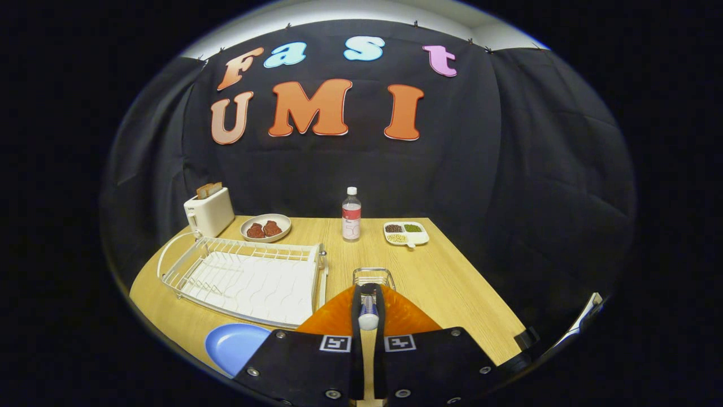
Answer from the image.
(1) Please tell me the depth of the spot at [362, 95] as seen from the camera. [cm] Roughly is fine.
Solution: Maybe 61 cm.
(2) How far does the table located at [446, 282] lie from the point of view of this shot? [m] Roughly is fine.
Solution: Roughly 0.40 m from the viewpoint.
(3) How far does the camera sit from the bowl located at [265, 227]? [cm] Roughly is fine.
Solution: Estimated at 59 cm.
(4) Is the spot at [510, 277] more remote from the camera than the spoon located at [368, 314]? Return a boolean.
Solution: True
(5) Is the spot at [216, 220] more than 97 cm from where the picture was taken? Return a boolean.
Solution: False
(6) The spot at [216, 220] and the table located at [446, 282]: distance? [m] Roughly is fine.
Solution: Best guess: 0.77 m.
